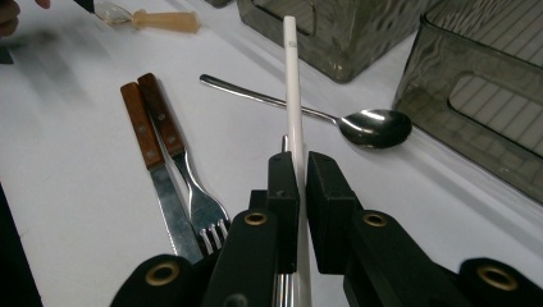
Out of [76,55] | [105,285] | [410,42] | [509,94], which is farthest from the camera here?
[76,55]

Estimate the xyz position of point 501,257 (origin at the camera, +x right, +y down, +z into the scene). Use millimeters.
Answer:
(129, 59, 155)

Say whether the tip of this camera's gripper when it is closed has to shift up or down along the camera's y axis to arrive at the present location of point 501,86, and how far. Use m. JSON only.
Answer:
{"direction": "up", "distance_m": 0.042}

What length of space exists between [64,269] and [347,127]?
0.21 m

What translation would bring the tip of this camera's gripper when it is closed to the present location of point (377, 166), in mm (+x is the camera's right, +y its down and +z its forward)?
(65, 3, 80)

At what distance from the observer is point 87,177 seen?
215 millimetres

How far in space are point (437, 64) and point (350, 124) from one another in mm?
65

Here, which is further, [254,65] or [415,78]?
[254,65]

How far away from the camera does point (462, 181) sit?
0.597 feet

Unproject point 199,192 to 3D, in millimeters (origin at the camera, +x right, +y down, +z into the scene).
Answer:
(-50, 27, 193)

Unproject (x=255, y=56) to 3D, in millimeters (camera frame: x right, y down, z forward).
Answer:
(-15, -93, 268)

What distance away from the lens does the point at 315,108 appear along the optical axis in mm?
226

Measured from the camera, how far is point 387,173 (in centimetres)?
18.9

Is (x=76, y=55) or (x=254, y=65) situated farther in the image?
(x=76, y=55)

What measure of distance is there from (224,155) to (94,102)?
0.486ft

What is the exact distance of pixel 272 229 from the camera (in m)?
0.06

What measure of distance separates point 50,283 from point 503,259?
0.27m

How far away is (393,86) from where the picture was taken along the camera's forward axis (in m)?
0.23

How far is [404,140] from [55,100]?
312 mm

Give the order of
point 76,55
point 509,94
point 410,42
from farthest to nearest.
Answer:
1. point 76,55
2. point 410,42
3. point 509,94

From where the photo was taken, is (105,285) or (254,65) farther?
(254,65)

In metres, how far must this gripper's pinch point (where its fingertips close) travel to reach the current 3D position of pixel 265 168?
0.09

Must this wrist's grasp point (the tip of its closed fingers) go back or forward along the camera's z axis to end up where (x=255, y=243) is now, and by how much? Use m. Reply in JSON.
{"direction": "back", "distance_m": 0.052}

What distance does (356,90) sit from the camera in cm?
23.1

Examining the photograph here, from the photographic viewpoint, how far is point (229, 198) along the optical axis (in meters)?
0.19

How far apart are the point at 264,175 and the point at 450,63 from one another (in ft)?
0.43

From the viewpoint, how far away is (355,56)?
0.716 feet
